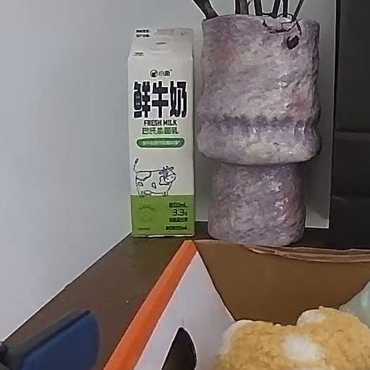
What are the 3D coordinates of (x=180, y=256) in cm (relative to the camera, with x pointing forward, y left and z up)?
(32.3, 0.3, -4.4)

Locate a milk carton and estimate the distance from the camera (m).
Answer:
[161,130], 0.561 m

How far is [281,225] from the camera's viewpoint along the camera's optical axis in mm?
541

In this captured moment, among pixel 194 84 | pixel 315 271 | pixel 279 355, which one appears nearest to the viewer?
pixel 279 355

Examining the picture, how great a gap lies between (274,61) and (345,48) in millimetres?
72

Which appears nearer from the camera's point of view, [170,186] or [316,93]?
[316,93]

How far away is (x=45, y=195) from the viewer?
29.09 inches

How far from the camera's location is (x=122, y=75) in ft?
2.18

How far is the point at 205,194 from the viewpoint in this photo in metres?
0.60

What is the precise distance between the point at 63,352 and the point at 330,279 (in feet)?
0.84

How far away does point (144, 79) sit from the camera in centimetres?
55.1

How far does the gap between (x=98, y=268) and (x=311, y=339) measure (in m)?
0.30

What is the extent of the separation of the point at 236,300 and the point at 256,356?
12.5cm

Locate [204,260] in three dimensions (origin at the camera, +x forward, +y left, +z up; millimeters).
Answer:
(357, -13, -53)

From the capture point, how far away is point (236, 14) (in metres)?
0.50

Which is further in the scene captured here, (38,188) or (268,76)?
(38,188)

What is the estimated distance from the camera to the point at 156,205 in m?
0.58

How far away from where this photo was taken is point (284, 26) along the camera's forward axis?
474 mm
